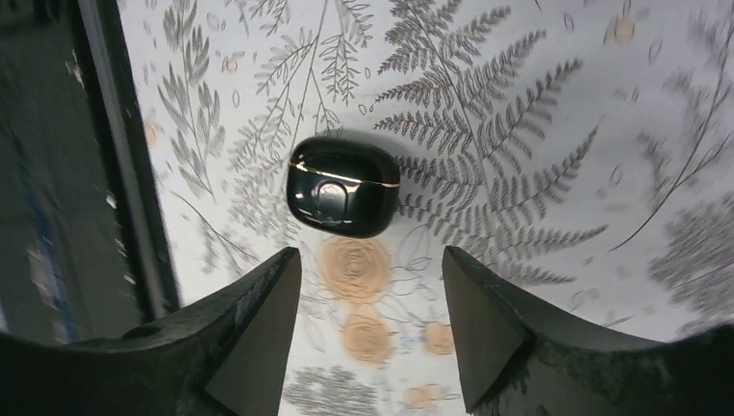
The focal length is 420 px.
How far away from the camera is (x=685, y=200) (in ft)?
0.56

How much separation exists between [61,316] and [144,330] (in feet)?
0.87

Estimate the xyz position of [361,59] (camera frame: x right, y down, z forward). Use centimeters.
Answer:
(-0.3, -7.0, 19.5)

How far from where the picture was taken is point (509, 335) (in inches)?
3.06

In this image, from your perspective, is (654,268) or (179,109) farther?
(179,109)

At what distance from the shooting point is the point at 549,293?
0.19 metres

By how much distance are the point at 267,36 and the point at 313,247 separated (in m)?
0.11

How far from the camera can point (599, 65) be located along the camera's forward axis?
0.17 metres

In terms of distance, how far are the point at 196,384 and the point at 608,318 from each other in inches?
7.38

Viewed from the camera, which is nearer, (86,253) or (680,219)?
(680,219)

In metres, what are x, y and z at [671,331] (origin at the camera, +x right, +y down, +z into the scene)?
(0.137, 0.056, 0.183)

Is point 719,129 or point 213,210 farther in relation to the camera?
point 213,210

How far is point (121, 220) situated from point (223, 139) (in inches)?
3.59

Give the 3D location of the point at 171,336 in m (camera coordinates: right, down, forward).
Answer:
(-0.033, 0.022, 0.071)

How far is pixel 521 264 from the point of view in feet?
0.64

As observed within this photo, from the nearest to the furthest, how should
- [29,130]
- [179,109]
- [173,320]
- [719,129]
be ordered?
[173,320] < [719,129] < [179,109] < [29,130]

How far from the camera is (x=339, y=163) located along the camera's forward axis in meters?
0.19

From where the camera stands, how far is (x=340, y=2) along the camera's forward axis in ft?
0.63

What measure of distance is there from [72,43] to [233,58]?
0.10 meters

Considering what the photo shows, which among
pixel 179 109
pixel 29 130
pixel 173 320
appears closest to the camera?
pixel 173 320

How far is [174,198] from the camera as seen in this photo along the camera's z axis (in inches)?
9.45

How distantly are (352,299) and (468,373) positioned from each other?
0.379ft

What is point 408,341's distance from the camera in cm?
22.0
